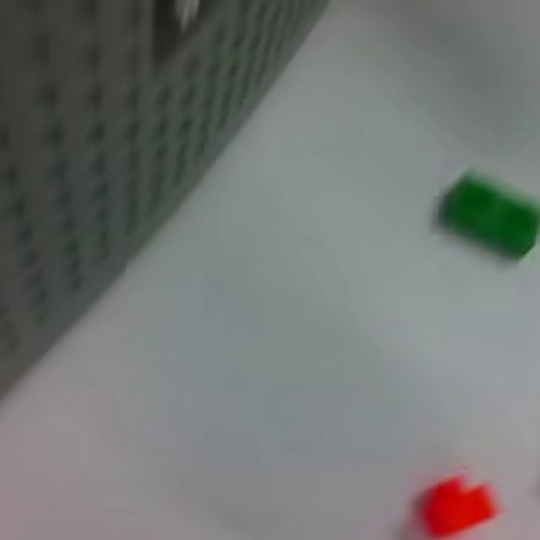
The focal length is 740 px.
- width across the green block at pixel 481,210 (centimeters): 2.0
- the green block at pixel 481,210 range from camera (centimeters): 25.0
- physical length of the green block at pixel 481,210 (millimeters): 33
